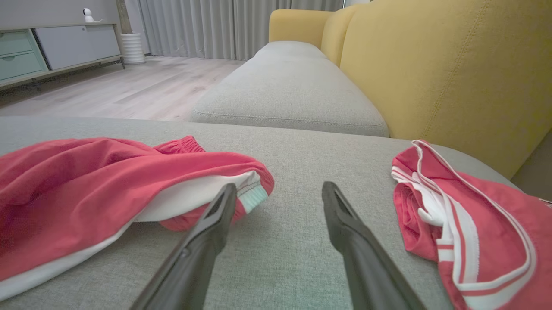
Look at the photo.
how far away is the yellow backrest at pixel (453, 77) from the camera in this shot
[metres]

0.41 metres

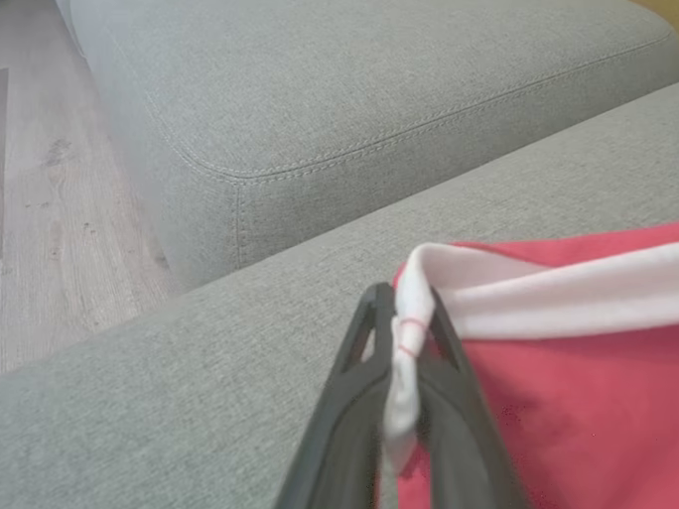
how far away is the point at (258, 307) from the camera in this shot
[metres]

0.19 metres

